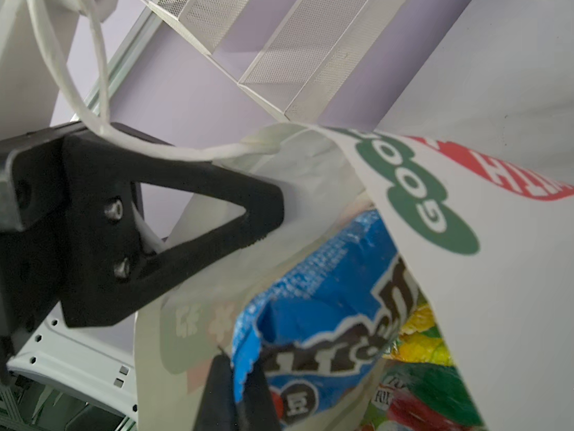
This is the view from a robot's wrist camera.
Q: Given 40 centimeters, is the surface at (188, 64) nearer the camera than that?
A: no
